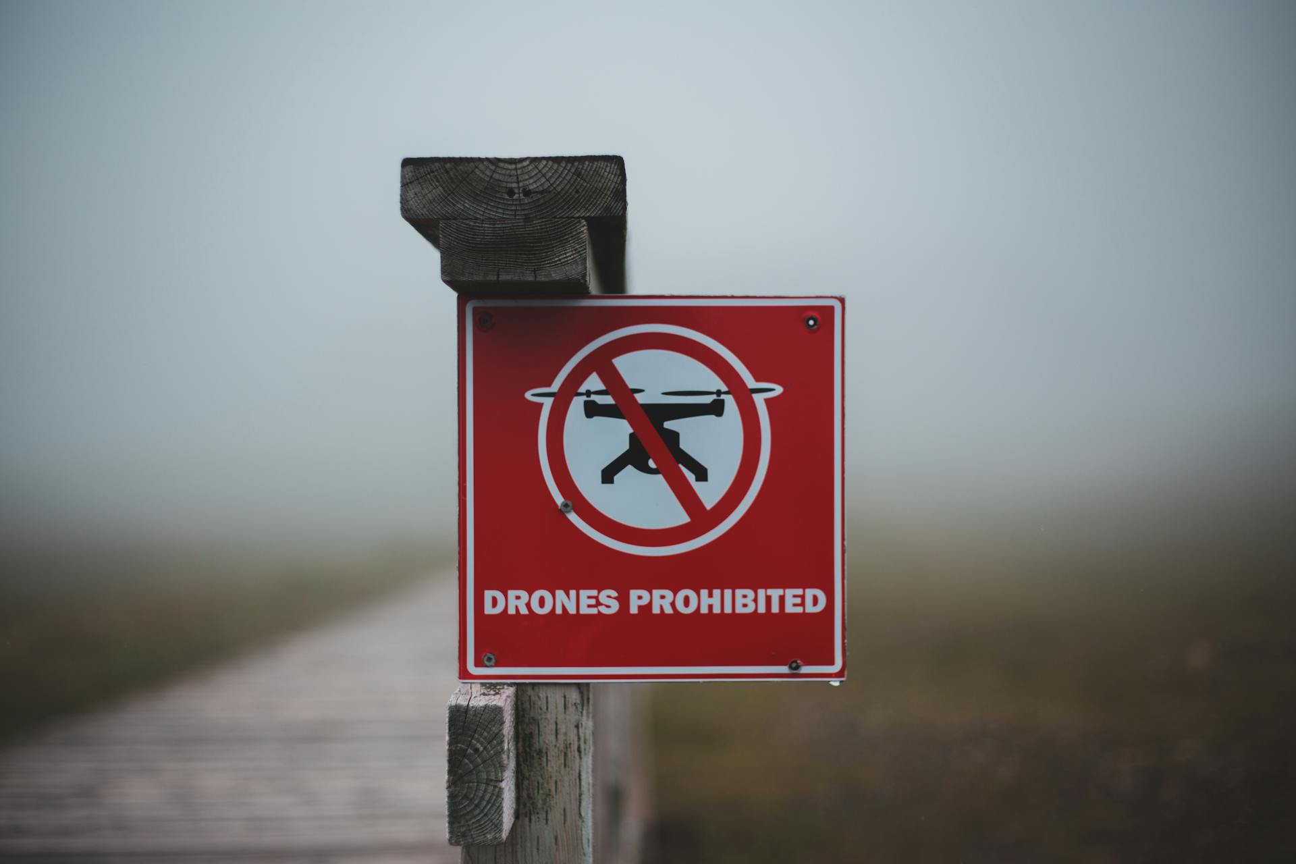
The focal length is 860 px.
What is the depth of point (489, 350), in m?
0.557
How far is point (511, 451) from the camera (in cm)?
56.1
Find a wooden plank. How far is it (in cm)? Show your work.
Position in the image: (520, 221)
Opposite edges: (401, 205), (624, 236)
Size in pixels = sqrt((624 - 401)**2 + (236 - 205)**2) = 225 px
Actual size ~ 13.8 cm
Distance from the camera = focal length * actual size / size in pixels = 860 * 13.8 / 225 = 52.7 cm
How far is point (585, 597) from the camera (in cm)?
56.2
